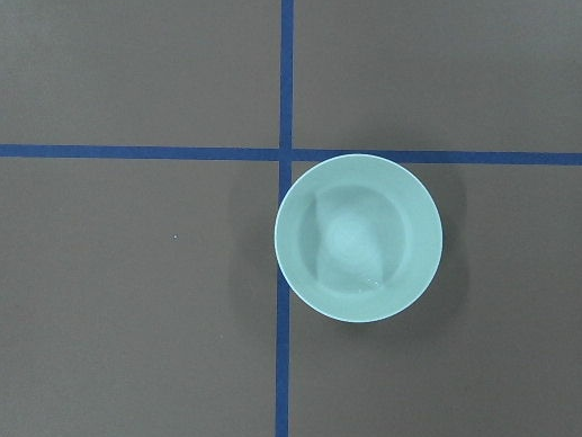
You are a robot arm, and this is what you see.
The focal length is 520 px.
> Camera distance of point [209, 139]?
43 centimeters
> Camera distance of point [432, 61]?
43 centimeters
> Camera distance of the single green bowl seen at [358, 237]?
41 centimeters
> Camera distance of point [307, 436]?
41 centimeters
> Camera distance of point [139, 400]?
41 centimeters
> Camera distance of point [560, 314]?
41 centimeters
